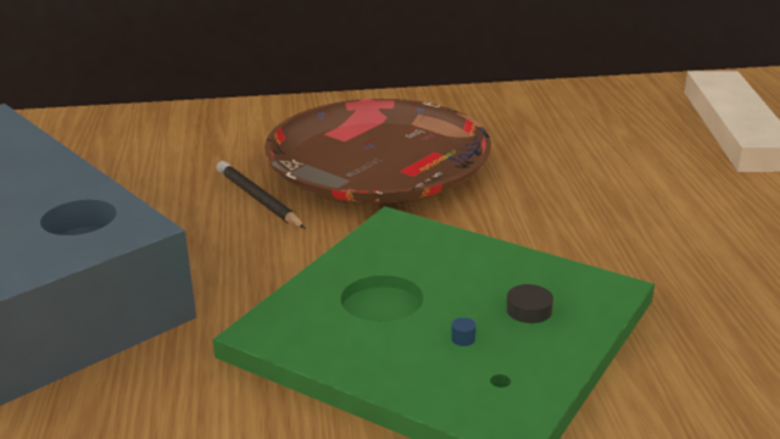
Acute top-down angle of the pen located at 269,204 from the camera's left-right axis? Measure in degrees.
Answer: 54
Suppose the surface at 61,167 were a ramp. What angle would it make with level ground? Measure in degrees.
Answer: 0
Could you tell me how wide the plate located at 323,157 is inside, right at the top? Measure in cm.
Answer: 13
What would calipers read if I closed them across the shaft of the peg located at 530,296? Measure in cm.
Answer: 2
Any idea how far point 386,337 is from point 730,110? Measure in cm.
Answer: 32
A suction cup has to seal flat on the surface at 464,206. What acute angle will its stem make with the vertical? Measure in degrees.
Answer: 0
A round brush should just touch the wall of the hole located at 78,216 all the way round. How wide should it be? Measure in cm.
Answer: 3
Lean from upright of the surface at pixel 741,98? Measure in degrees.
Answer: 90
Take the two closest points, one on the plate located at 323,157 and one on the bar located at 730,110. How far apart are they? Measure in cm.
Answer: 15
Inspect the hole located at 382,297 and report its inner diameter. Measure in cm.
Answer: 4
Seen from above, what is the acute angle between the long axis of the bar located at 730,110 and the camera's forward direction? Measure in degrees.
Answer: 1
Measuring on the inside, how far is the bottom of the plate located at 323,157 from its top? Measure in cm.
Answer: 1
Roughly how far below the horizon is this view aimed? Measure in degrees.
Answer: 29
